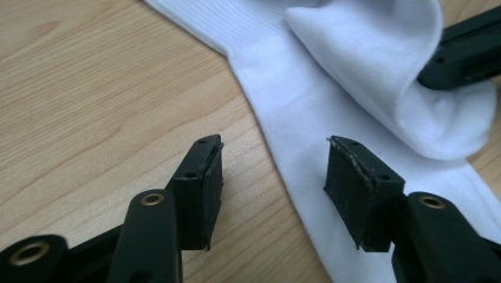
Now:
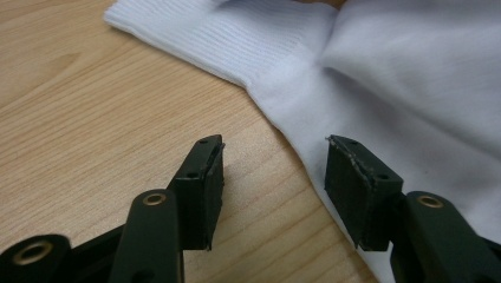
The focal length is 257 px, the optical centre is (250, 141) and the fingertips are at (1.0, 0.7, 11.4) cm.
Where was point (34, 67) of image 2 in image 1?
[17, 33]
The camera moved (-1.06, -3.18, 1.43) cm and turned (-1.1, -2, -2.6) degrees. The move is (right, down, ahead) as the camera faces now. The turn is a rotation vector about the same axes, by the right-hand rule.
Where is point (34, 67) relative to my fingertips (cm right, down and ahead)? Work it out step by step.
Match in image 1: (17, 33)
Lens distortion: small
Corrected for the turn = (17, 33) rotated by (1.1, 2, 2.6) degrees = (36, 20)
Shift in y = 20 − 67 = -47 px
Pixels from centre = 20 − 141 = -121 px
Depth = (focal length × move down − pixels from centre × move ahead) ÷ shift = (257 × (-3.18) − (-121) × 1.43) ÷ (-47) = (-817.26 − (-173.03)) ÷ (-47) = -644.23 ÷ (-47) = 13.7 cm
Right of the camera = (x − centre x) × depth ÷ focal length = (34 − 250) × 13.7 ÷ 257 = -11.5 cm
Down from the camera = (y − centre y) × depth ÷ focal length = (67 − 141) × 13.7 ÷ 257 = -3.9 cm
Offset = (right, down, depth) − fingertips = (-11.5, -3.9, 13.7) − (1.0, 0.7, 11.4) = (-12.5, -4.6, 2.3) cm
Is that point where the fingertips would close? no
